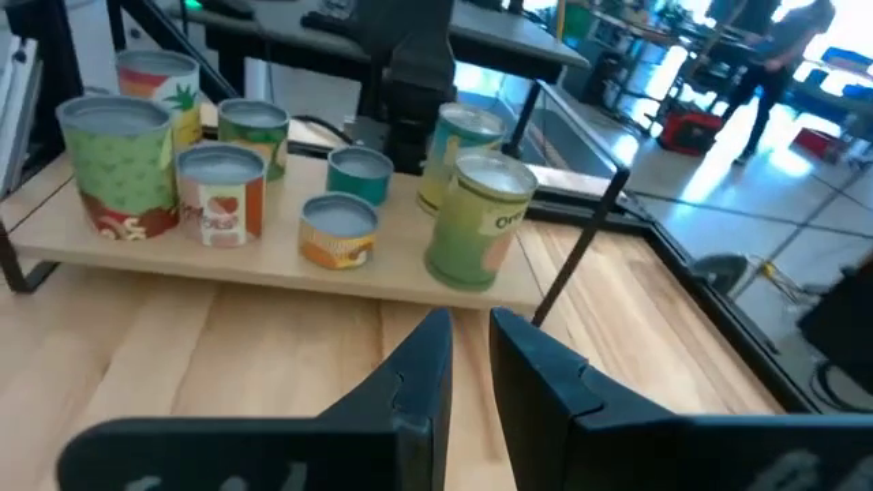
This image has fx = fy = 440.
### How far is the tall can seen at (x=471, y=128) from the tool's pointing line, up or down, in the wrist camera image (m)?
up by 0.015m

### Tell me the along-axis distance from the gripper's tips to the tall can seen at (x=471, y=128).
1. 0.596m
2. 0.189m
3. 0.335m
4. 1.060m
3

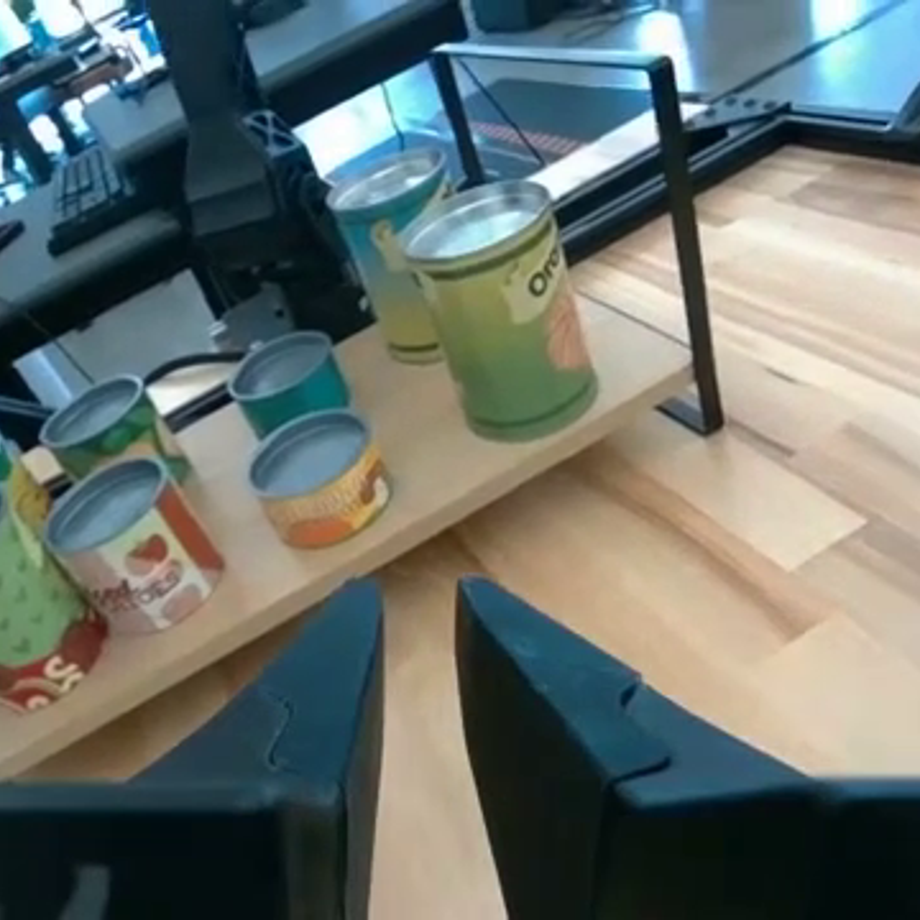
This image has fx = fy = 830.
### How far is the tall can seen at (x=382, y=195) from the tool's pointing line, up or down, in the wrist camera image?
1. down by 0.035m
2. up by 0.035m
2

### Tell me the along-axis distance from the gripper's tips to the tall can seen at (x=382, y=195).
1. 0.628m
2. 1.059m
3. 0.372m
3

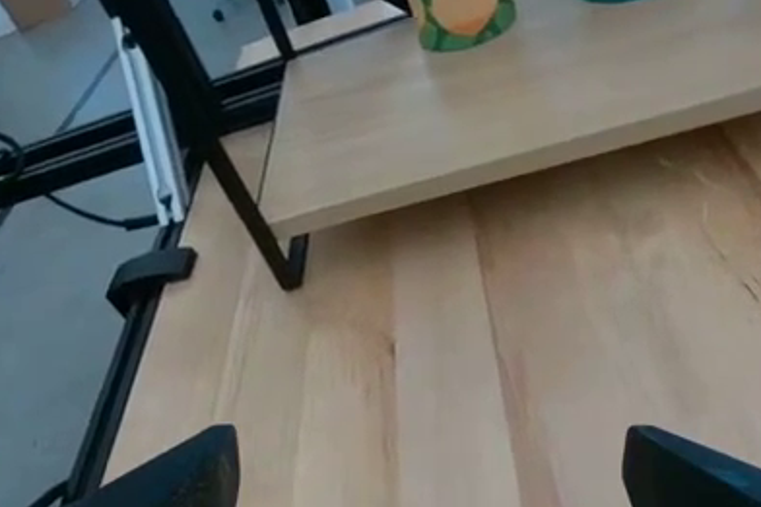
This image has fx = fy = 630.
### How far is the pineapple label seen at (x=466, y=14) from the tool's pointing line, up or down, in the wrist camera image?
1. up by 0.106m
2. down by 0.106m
1

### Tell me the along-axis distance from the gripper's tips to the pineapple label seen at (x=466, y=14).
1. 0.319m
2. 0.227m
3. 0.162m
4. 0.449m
1

